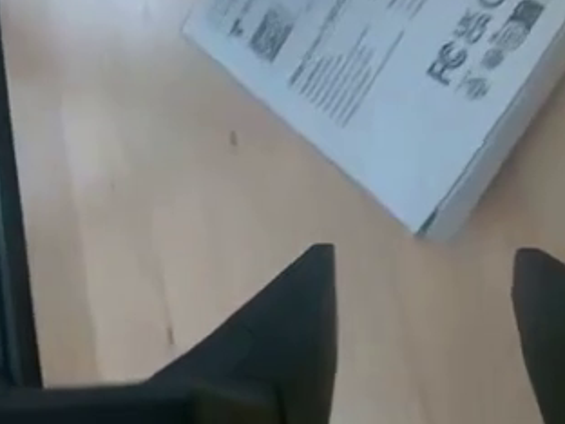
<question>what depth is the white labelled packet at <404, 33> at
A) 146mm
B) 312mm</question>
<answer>A</answer>
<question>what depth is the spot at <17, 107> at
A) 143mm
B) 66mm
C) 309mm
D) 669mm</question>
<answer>C</answer>
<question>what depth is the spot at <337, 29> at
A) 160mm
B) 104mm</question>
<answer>A</answer>
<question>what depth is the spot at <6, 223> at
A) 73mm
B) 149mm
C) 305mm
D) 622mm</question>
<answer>C</answer>
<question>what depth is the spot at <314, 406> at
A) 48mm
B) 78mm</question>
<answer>B</answer>
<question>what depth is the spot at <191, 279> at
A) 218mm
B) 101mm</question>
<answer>A</answer>
